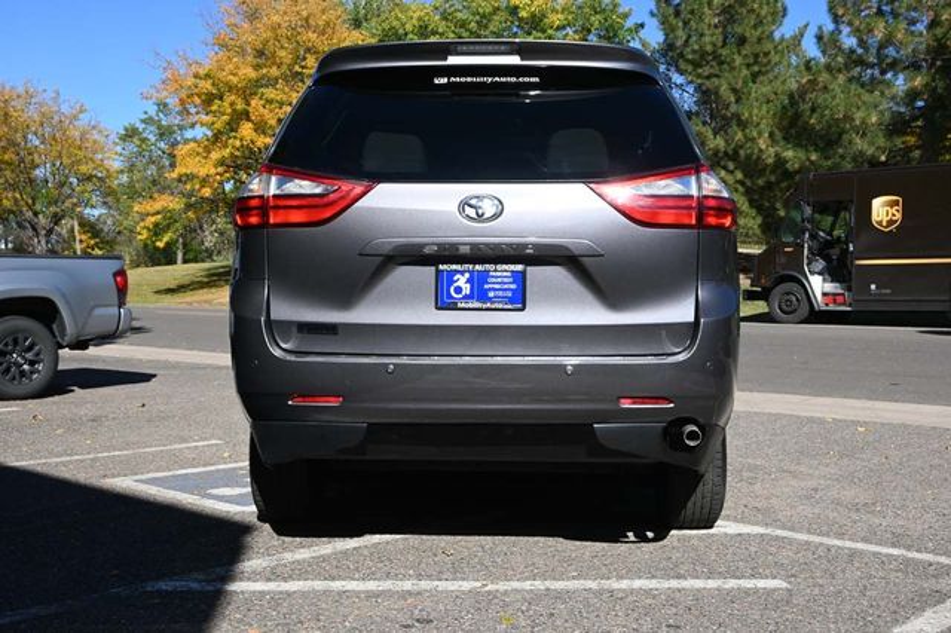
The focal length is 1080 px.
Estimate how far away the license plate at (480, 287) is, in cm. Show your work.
Endpoints: (435, 287), (525, 287)
Physical size ≈ 30.8 cm
Size in pixels = 525 - 435 = 90 px
Distance = focal length * physical size / size in pixels = 1080 * 30.8 / 90 = 369.6 cm
